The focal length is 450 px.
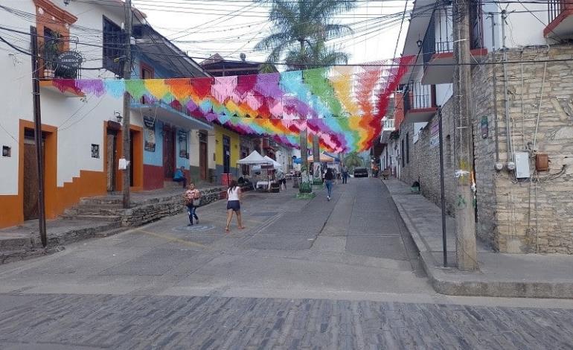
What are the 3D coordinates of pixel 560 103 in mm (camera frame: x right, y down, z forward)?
(5313, -1391, 8758)

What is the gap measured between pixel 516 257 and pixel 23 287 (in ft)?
28.9

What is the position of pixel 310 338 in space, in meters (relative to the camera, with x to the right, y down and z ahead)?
(0.26, 1.75, 4.85)

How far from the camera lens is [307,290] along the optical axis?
7.00m

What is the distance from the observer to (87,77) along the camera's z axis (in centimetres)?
1467

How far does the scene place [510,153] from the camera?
8852 mm

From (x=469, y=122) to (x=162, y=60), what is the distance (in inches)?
599

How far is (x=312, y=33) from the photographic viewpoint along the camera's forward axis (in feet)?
68.6

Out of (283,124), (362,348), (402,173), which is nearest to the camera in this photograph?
(362,348)

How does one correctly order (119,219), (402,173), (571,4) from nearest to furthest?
(571,4) < (119,219) < (402,173)

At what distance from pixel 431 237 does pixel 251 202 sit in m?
10.8

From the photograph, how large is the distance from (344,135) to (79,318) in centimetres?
1454

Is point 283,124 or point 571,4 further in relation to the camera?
point 283,124

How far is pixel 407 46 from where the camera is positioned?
60.8ft

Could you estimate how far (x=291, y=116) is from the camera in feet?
45.6

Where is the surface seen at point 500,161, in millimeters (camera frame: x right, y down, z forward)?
(4205, -256, 8883)

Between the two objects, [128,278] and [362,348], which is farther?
[128,278]

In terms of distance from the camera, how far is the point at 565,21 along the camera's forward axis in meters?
8.14

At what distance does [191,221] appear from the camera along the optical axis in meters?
13.5

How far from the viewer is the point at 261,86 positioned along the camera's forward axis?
415 inches

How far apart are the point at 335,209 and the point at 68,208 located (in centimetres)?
907

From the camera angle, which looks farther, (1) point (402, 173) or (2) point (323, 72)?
(1) point (402, 173)

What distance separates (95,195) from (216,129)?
1289 centimetres
